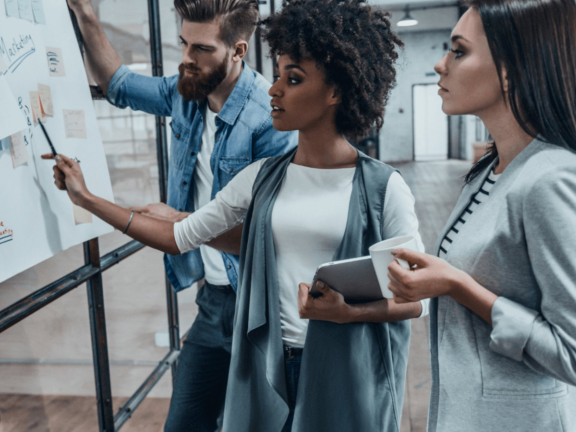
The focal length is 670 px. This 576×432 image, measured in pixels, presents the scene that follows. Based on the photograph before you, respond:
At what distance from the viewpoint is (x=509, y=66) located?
1.16 m

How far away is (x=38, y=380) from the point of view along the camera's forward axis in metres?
2.62

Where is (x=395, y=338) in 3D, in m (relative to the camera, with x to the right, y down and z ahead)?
(0.24, 0.27, 1.51)

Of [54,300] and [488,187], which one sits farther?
[54,300]

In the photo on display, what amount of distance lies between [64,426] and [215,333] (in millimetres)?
712

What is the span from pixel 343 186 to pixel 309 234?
5.2 inches

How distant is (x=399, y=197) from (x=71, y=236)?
75cm

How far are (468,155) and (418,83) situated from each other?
2393 mm

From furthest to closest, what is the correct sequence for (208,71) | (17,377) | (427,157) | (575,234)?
(427,157) → (17,377) → (208,71) → (575,234)

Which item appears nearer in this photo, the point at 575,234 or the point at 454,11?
the point at 575,234

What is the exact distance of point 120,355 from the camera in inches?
111

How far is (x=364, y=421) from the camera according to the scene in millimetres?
1432

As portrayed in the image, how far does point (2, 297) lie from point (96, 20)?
755 millimetres

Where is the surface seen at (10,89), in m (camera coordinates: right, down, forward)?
(-0.55, -0.25, 1.29)

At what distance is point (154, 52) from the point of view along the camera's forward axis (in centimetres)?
236

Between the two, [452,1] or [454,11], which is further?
[454,11]

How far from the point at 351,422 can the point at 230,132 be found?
87cm

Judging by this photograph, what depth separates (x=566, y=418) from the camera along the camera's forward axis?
1119 mm

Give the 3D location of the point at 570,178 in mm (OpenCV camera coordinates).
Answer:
(420, -55, 1057)

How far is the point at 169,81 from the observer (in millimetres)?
1992

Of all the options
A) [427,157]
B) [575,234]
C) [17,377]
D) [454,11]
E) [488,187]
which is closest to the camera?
[575,234]

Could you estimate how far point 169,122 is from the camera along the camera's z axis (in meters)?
2.40

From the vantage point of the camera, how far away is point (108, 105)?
7.51 feet
